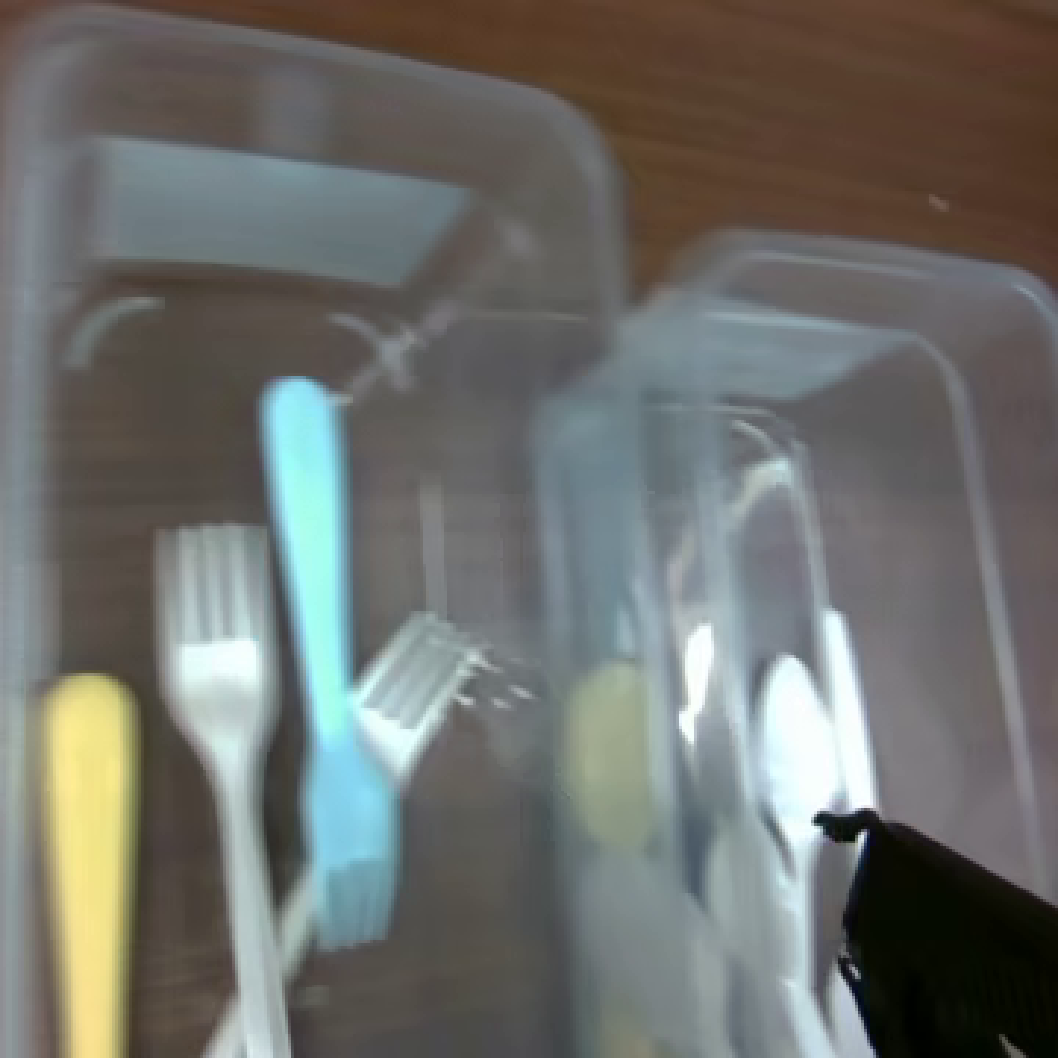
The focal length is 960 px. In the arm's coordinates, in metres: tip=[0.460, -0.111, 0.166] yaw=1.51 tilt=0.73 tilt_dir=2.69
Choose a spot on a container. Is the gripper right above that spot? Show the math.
Container: pixel (298, 207)
Where the gripper would land: (182, 781)
Gap right in the picture ≈ 0.016 m
Gap up in the picture ≈ 0.147 m
Picture right, in the arm's axes = (cos(yaw), sin(yaw)) = (cos(1.51), sin(1.51)) = (0.061, 0.998)
Picture up, in the arm's axes = (-sin(yaw), cos(yaw)) = (-0.998, 0.061)
Move = gap right * picture right + gap up * picture up = 0.016 * (0.061, 0.998) + 0.147 * (-0.998, 0.061) = (-0.146, 0.025) m
New position = tip + move = (0.460, -0.111) + (-0.146, 0.025) = (0.314, -0.086) m
Length of the move = sqrt((-0.146)^2 + 0.025^2) = 0.148 m
Lined up (within 0.02 m)? 0.148 >= 0.02, so no
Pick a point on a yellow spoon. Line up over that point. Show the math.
Yellow spoon: pixel (89, 750)
Where the gripper would land: (182, 781)
Gap right in the picture ≈ -0.025 m
Gap up in the picture ≈ 0.008 m
Picture right, in the arm's axes = (cos(yaw), sin(yaw)) = (cos(1.51), sin(1.51)) = (0.061, 0.998)
Picture up, in the arm's axes = (-sin(yaw), cos(yaw)) = (-0.998, 0.061)
Move = gap right * picture right + gap up * picture up = -0.025 * (0.061, 0.998) + 0.008 * (-0.998, 0.061) = (-0.010, -0.024) m
New position = tip + move = (0.460, -0.111) + (-0.010, -0.024) = (0.450, -0.135) m
Length of the move = sqrt((-0.010)^2 + (-0.024)^2) = 0.026 m
Lined up already (within 0.02 m)? 0.026 >= 0.02, so no
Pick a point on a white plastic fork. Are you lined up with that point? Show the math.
White plastic fork: pixel (409, 686)
Where the gripper would land: (182, 781)
Gap right in the picture ≈ 0.065 m
Gap up in the picture ≈ 0.027 m
Picture right, in the arm's axes = (cos(yaw), sin(yaw)) = (cos(1.51), sin(1.51)) = (0.061, 0.998)
Picture up, in the arm's axes = (-sin(yaw), cos(yaw)) = (-0.998, 0.061)
Move = gap right * picture right + gap up * picture up = 0.065 * (0.061, 0.998) + 0.027 * (-0.998, 0.061) = (-0.023, 0.067) m
New position = tip + move = (0.460, -0.111) + (-0.023, 0.067) = (0.437, -0.044) m
Length of the move = sqrt((-0.023)^2 + 0.067^2) = 0.071 m
Lined up (within 0.02 m)? 0.071 >= 0.02, so no
